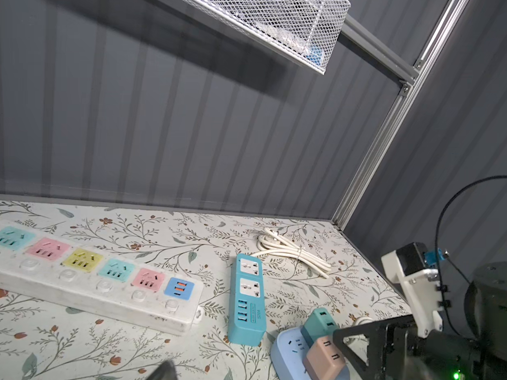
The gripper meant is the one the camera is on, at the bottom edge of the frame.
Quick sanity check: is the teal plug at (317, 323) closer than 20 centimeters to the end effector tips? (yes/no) no
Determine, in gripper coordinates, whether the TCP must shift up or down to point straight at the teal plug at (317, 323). down
